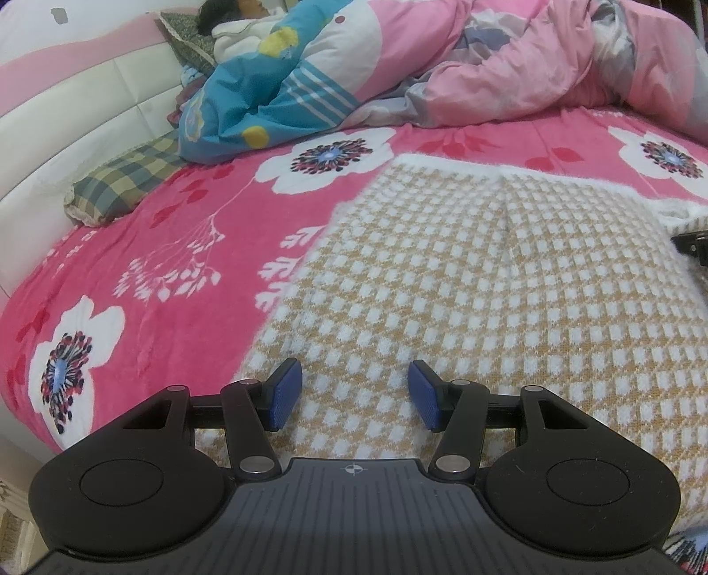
<question>Camera-to-point at <537, 316> range, in centimetres?</question>
<answer>15</answer>
<question>I'd like to know the distance between the point at <537, 316> and the point at <290, 110>. (Unit: centimetres)</question>
<answer>55</answer>
<question>the depth at the point at <441, 404>, in centimetres?</question>
<answer>10</answer>
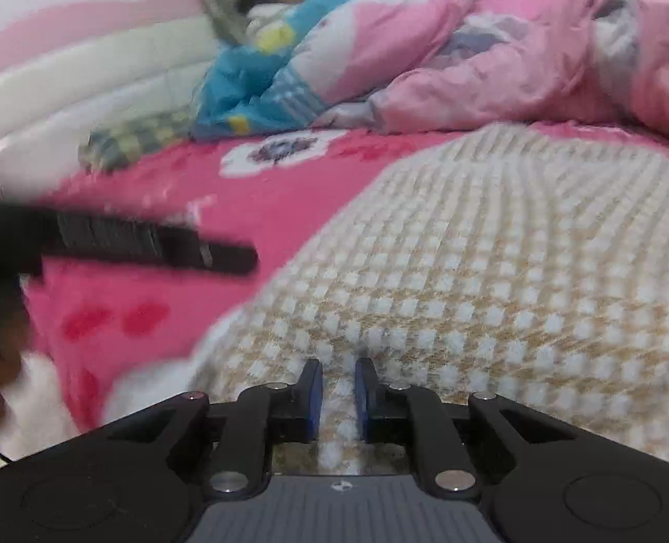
<question>Camera-to-point at <271, 126> range, in centimetres?</question>
<answer>75</answer>
<question>I'd like to know the distance between the point at <374, 157> and the point at <271, 126>. (Unit: centimetres)</question>
<answer>30</answer>
<question>the depth at the point at <139, 100>, in centimetres?</question>
<answer>99</answer>
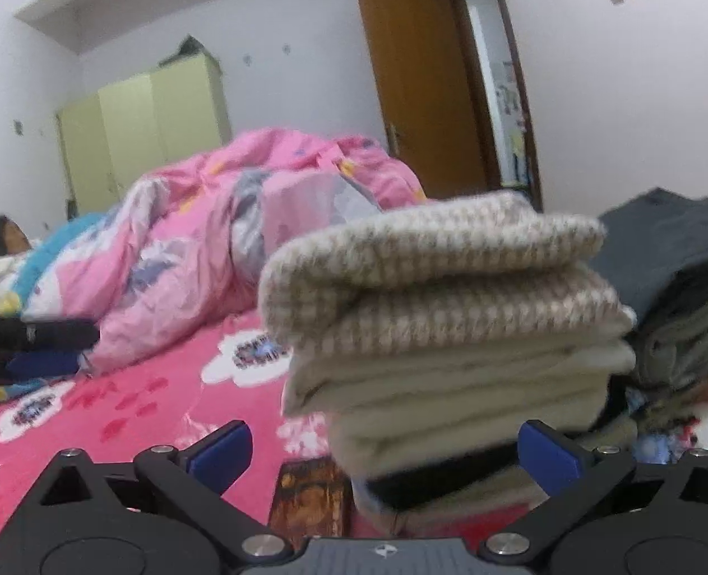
<question>Camera-to-point at <309, 15> range, in centimetres?</question>
<answer>235</answer>
<question>I'd like to know the distance between the point at <628, 223> and the point at <616, 396>. (Unit: centimetres)</question>
<answer>22</answer>
<question>the depth at the point at <132, 246>, in centimetres?</question>
<answer>92</answer>
